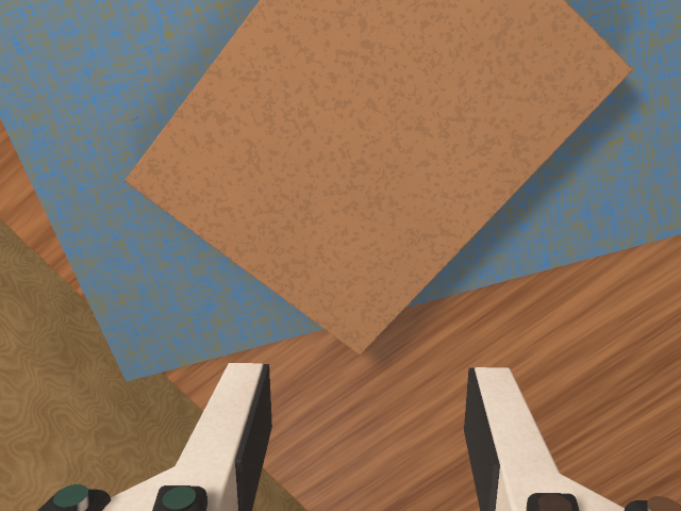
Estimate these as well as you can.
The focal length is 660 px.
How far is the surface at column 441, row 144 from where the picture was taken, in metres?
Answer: about 0.372 metres
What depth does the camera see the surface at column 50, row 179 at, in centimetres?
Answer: about 40.8 centimetres
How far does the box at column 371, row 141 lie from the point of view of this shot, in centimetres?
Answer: about 37.1 centimetres
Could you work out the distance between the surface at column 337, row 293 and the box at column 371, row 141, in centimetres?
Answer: about 9.5 centimetres
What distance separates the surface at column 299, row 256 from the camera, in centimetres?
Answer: about 39.6 centimetres
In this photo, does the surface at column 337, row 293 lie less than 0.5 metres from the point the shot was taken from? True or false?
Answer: true
